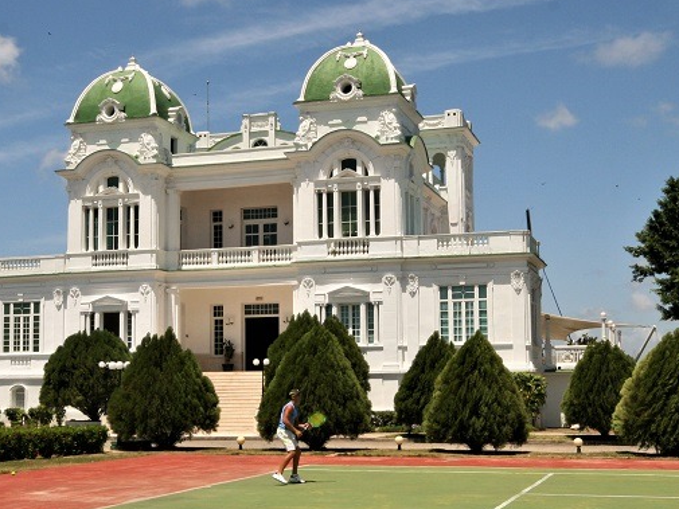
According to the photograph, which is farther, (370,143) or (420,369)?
(370,143)

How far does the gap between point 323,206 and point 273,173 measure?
3770 millimetres

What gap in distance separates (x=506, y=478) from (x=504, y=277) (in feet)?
76.3

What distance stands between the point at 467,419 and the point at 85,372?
68.9 ft

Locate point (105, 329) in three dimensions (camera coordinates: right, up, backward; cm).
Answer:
(-1155, -372, -5076)

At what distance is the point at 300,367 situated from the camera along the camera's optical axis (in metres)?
34.1

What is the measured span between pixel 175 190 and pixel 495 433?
89.6 feet

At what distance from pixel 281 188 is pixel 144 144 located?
762cm

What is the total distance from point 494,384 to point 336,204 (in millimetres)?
19639

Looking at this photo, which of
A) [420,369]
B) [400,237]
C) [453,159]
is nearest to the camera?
[420,369]

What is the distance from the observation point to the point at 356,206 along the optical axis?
5004 cm

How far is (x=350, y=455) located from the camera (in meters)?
32.1

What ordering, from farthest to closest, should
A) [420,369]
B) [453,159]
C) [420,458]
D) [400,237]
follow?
[453,159]
[400,237]
[420,369]
[420,458]

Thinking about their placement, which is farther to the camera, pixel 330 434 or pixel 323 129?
pixel 323 129

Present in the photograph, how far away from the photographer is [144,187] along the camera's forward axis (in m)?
53.1

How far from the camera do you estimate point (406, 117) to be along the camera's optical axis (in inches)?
2060

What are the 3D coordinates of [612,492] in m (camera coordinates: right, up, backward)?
(5.51, -4.81, -21.06)

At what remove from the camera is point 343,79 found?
50797 mm

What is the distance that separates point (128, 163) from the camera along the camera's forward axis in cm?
5317

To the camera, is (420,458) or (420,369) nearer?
(420,458)

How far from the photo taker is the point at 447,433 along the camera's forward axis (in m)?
32.4

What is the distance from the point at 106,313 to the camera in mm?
52977

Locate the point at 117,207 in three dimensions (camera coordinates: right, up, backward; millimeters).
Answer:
(-11573, 2457, -53727)
